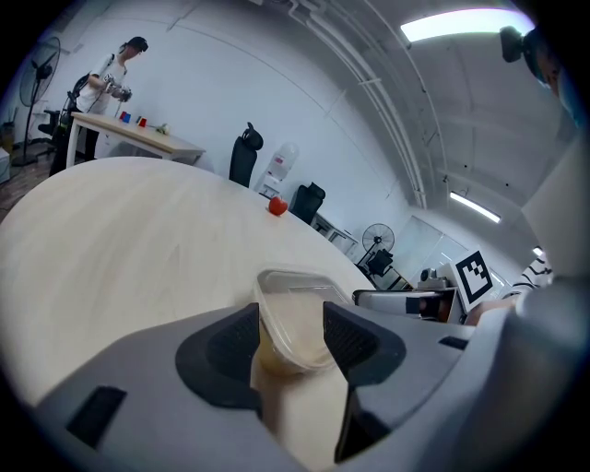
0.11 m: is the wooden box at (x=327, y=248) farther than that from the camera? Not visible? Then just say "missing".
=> missing
Tell me the distance from the viewpoint to the container at (x=293, y=304). I need it in m. Tell me briefly. Not visible? Then just say "missing".
=> About 0.20 m.
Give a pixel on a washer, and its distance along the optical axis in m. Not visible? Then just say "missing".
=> missing
